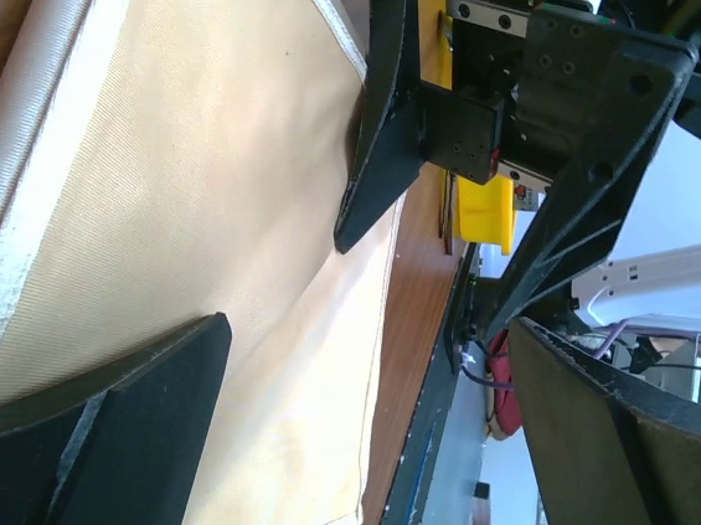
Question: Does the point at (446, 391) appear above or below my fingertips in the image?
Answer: In the image, the point at (446, 391) is below the fingertips.

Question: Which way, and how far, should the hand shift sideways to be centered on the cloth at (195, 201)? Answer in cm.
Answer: Taken left-right from the claw, the cloth at (195, 201) is located 4.9 centimeters to the left.

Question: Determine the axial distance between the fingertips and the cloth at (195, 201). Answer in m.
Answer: Along the gripper's pointing direction, the cloth at (195, 201) lies ahead of the fingertips by 0.024 meters.

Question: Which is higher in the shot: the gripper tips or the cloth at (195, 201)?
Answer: The cloth at (195, 201) is higher in the shot.

